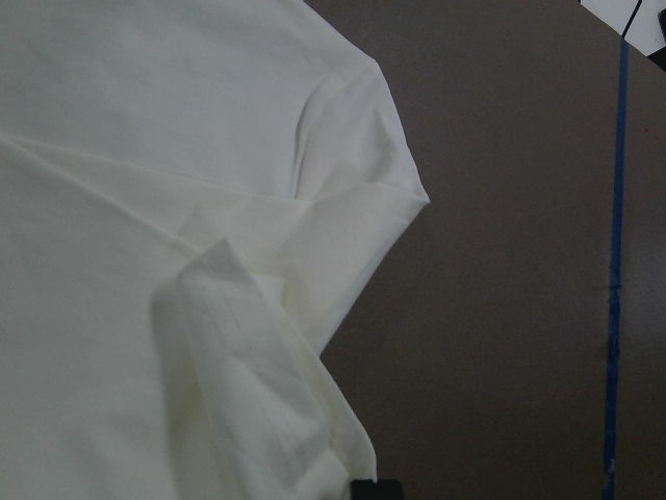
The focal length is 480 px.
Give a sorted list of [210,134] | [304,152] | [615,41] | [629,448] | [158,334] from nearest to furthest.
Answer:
[158,334]
[210,134]
[304,152]
[629,448]
[615,41]

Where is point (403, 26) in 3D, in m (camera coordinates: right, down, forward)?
(0.041, -0.133, 0.289)

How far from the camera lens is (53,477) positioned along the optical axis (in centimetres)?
15.6

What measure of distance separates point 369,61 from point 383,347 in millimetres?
155

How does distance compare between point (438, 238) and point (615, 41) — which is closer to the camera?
point (438, 238)

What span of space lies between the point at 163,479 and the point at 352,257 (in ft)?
0.359

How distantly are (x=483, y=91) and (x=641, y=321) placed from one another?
19.6cm

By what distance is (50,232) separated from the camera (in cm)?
17.6

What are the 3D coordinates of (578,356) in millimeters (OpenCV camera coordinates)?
(152, 67, 299)

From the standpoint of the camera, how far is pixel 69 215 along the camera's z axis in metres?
0.180

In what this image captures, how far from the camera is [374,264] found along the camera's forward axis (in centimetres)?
21.2

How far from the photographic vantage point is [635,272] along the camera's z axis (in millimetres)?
346

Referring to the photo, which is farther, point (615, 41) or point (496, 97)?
point (615, 41)

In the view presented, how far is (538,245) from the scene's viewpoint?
304 millimetres

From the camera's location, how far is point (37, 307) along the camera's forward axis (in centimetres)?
16.9

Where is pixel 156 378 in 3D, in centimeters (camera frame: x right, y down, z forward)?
(-6.7, 4.9, 18.2)

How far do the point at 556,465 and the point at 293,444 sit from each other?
0.618ft

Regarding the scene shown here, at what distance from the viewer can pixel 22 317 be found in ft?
0.545

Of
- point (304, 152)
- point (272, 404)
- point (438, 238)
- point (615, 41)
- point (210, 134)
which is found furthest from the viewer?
point (615, 41)

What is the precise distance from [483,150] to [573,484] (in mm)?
203

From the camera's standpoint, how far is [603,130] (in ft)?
1.197

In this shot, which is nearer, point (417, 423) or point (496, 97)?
point (417, 423)

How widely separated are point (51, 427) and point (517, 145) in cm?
29.4
